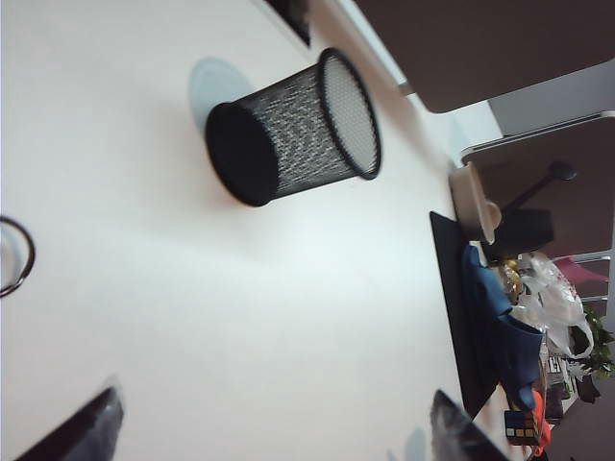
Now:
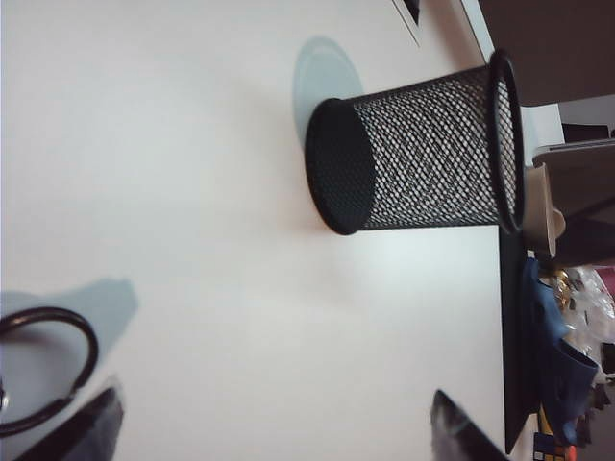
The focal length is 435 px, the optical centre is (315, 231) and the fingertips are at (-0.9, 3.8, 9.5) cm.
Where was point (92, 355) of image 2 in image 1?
[31, 255]
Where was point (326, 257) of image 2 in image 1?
[240, 225]
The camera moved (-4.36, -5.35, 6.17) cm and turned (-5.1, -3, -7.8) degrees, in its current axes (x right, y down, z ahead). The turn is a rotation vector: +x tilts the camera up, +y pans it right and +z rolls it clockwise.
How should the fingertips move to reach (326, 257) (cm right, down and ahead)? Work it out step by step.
In image 1: (240, 225)
Lens distortion: small
With the camera's turn undone = (240, 225) rotated by (5.1, 3, 7.8) degrees = (267, 178)
Disparity in y = 178 - 257 = -79 px
Pixels from centre = 178 - 231 = -53 px
Depth = (focal length * move down - pixels from centre * move ahead) / disparity = (435 * (-5.35) - (-53) * 6.17) / (-79) = (-2327.25 - (-327.01)) / (-79) = -2000.24 / (-79) = 25.3 cm
Right of the camera = (x - centre x) * depth / focal length = (326 - 315) * 25.3 / 435 = 0.6 cm
Down from the camera = (y - centre y) * depth / focal length = (257 - 231) * 25.3 / 435 = 1.5 cm
Offset = (right, down, depth) - fingertips = (0.6, 1.5, 25.3) - (-0.9, 3.8, 9.5) = (1.5, -2.3, 15.8) cm
Is that point where the fingertips would close? no
